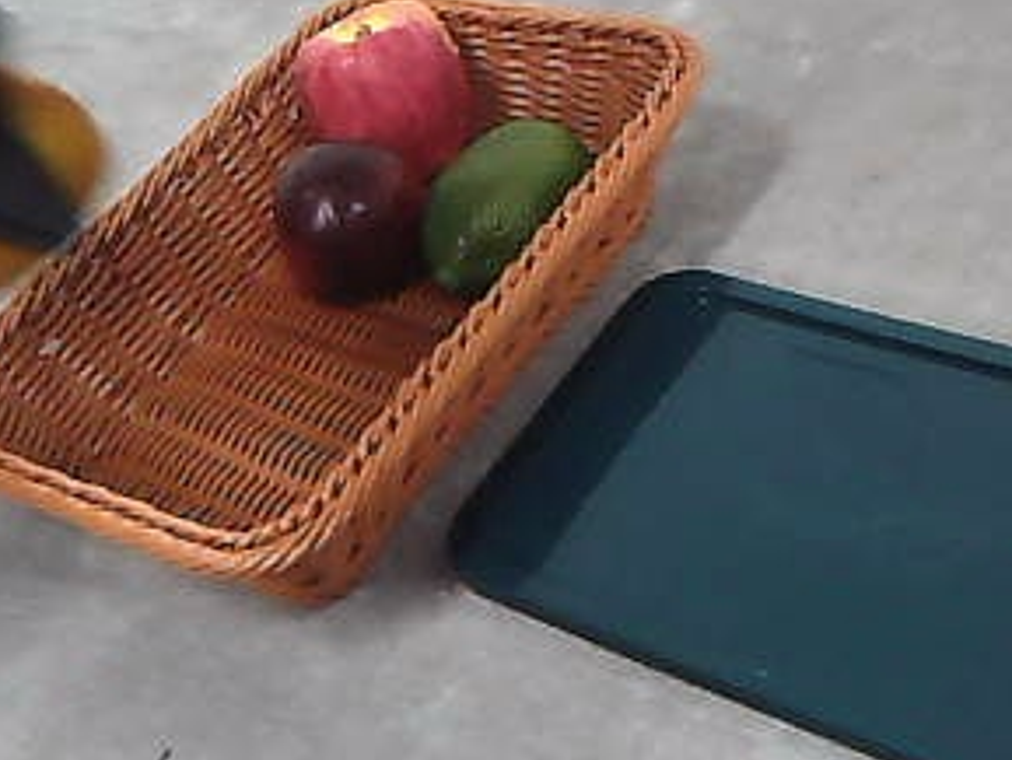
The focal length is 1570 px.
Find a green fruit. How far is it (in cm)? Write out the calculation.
Position in the image: (495, 194)
Edge pixels: (428, 266), (564, 130)
Size in the image = sqrt((564 - 428)**2 + (266 - 130)**2) = 192 px
Physical size ~ 7.3 cm
Distance from the camera = focal length * physical size / size in the image = 1570 * 7.3 / 192 = 59.7 cm
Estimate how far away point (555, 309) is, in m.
0.59
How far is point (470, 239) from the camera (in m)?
0.58
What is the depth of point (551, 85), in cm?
65.1
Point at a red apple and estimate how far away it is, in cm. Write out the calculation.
Position in the image: (379, 71)
Edge pixels: (316, 133), (460, 61)
Size in the image = sqrt((460 - 316)**2 + (133 - 61)**2) = 161 px
Physical size ~ 6.5 cm
Distance from the camera = focal length * physical size / size in the image = 1570 * 6.5 / 161 = 63.4 cm
